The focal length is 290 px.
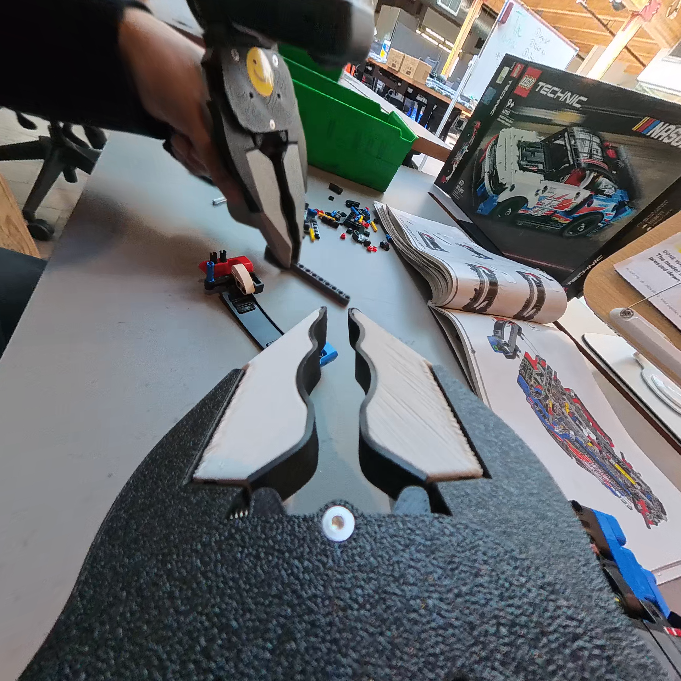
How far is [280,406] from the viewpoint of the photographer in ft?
0.264

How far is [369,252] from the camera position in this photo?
0.376 metres

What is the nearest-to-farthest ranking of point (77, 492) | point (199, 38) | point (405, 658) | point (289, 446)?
1. point (405, 658)
2. point (289, 446)
3. point (77, 492)
4. point (199, 38)

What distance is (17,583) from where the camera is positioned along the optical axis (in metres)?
0.105

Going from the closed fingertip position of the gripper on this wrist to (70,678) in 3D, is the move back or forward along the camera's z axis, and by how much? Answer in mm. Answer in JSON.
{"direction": "back", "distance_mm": 116}

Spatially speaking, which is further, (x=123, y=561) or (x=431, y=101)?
(x=431, y=101)

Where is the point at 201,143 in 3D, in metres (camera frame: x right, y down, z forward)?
(-0.104, -0.149, 0.215)

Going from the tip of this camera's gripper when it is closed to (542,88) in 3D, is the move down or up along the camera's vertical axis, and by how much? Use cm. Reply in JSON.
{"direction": "up", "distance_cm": 44.4}

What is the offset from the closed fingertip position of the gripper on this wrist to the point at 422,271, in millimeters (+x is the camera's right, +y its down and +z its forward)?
(102, -72, 202)

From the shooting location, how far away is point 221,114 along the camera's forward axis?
189 millimetres

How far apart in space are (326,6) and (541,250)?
1.671 feet

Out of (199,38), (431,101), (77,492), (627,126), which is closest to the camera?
(77,492)

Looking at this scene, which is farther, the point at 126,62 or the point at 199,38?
the point at 199,38

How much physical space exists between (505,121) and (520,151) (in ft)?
0.286

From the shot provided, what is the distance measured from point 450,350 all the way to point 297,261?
0.181 metres

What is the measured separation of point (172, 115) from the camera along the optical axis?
0.698 ft

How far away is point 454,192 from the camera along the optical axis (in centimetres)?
70.1

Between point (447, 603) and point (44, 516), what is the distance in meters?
0.161

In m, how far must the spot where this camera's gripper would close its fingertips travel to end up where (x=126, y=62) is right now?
0.247

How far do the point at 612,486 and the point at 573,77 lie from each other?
623 millimetres

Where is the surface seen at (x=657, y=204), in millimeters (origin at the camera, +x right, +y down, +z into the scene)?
(422, -181, 380)

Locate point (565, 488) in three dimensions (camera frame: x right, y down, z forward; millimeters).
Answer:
(178, 118, 227)

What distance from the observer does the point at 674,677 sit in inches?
4.09

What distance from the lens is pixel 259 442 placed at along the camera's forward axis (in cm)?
7.1

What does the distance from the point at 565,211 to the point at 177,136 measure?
56.3 centimetres

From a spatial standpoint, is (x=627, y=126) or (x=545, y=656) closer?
(x=545, y=656)

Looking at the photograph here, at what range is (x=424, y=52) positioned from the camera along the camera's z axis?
4.664 m
